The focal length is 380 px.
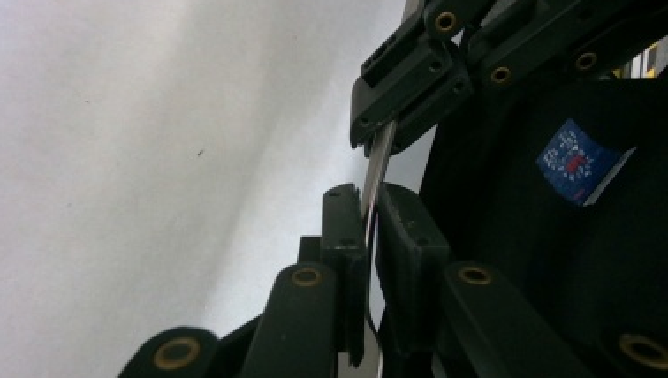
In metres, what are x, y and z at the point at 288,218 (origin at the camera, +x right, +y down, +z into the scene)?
(-0.021, 0.013, 0.176)

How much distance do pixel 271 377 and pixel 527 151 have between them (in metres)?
0.245

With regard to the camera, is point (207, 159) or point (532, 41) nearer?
point (532, 41)

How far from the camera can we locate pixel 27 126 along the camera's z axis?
157mm

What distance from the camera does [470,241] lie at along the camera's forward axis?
0.236 m

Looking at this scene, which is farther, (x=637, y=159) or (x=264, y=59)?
(x=637, y=159)

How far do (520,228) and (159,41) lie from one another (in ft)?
0.725

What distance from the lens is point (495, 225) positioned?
23.5 centimetres

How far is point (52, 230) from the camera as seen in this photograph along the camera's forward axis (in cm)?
15.3

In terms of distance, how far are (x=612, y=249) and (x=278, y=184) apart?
0.183 meters

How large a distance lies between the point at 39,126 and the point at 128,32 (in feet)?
0.181

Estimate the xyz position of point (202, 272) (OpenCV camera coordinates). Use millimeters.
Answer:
(-56, 36, 164)

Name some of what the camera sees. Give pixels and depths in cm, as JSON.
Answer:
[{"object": "stick", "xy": [380, 154], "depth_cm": 12.2}]

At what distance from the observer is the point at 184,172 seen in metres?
0.169

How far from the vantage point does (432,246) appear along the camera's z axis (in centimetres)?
7.0

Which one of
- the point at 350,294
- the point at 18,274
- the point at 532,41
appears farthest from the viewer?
the point at 18,274

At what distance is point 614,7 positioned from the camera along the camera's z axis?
0.092 metres

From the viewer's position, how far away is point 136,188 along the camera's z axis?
16.3 cm
